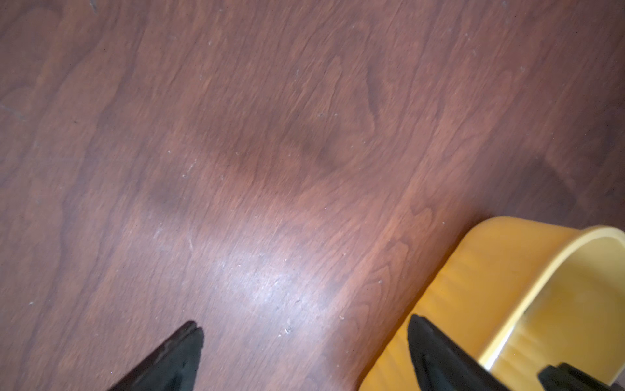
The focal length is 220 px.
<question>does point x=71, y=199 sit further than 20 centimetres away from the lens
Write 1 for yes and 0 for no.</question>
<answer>0</answer>
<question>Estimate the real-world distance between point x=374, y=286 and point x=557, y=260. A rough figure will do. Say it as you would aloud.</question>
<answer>eleven centimetres</answer>
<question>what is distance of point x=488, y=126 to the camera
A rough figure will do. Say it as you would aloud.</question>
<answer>seventeen centimetres</answer>
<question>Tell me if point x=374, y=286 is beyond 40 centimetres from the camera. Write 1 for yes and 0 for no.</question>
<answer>0</answer>
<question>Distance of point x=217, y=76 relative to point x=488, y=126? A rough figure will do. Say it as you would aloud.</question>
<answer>twenty centimetres</answer>
